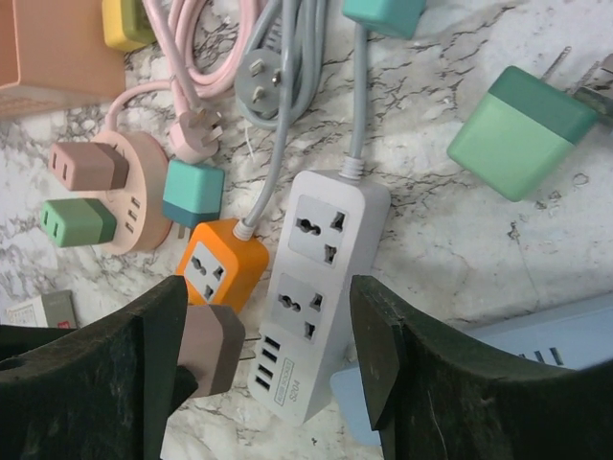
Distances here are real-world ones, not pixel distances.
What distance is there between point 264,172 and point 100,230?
0.513ft

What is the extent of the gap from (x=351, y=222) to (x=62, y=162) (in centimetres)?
22.6

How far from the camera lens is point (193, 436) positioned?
0.370 m

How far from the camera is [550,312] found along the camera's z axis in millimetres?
191

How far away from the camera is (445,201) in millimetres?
223

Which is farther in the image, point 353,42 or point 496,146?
point 353,42

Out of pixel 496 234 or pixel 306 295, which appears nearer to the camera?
pixel 496 234

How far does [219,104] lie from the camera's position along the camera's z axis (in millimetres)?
307

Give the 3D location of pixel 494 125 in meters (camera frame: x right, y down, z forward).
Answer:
(0.081, -0.045, 0.182)

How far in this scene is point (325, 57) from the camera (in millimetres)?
254

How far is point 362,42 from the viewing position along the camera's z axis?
9.19 inches

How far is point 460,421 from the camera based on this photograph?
61 mm

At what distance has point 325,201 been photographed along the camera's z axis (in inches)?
9.02

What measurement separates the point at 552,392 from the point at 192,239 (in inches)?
10.70

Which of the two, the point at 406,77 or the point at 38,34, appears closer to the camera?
the point at 406,77

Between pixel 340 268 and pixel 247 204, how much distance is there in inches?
4.11

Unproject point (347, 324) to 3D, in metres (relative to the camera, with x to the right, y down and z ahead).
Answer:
(0.024, 0.056, 0.249)
